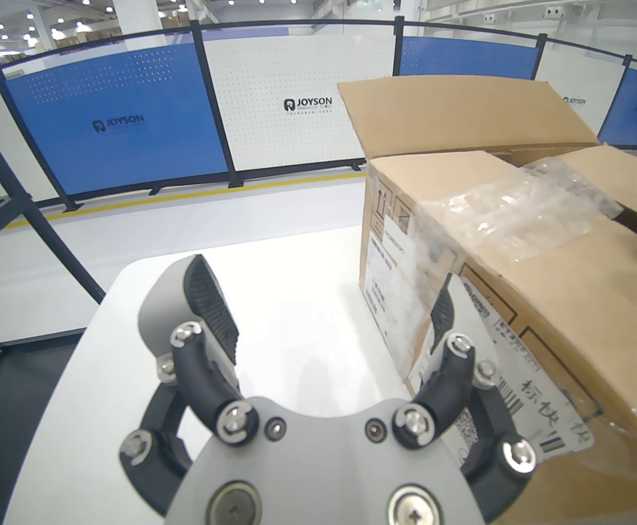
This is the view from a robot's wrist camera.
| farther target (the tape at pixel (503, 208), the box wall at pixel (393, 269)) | The box wall |
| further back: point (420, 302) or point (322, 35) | Point (322, 35) |
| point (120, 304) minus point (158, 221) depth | -1.47 metres |
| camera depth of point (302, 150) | 2.15 metres |
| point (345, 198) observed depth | 1.96 metres |
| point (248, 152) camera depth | 2.07 metres |
